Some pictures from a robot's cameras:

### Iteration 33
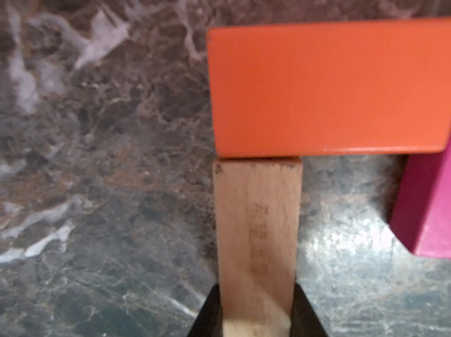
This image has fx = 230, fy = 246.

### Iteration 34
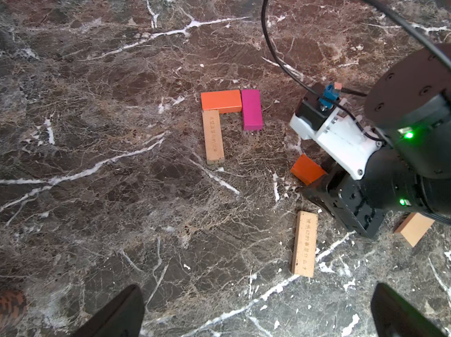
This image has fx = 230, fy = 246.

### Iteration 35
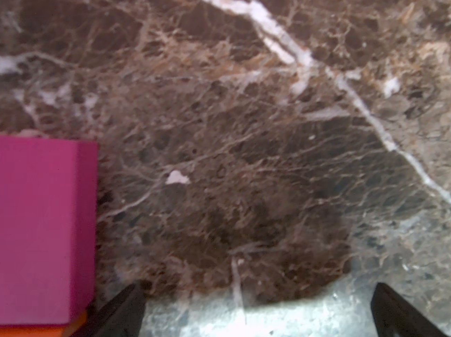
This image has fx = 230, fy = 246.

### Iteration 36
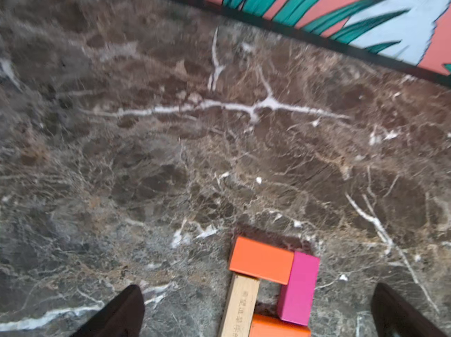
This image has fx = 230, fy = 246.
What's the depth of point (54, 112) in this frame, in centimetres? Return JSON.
{"value_cm": 24.2}

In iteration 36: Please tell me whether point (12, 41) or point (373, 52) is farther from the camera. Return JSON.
{"value": "point (373, 52)"}

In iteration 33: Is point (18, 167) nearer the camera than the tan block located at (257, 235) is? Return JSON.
{"value": false}

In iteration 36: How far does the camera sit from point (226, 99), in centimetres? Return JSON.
{"value_cm": 26.0}

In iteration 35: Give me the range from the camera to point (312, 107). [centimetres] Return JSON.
{"value_cm": 9.7}

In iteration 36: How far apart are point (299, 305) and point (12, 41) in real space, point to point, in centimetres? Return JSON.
{"value_cm": 36.1}

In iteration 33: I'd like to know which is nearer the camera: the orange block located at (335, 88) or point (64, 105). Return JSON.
{"value": "orange block located at (335, 88)"}

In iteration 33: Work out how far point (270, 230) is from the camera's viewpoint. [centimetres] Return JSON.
{"value_cm": 6.9}

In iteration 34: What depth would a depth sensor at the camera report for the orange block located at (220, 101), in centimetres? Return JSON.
{"value_cm": 35.6}

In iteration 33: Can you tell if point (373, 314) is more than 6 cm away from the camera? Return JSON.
{"value": true}

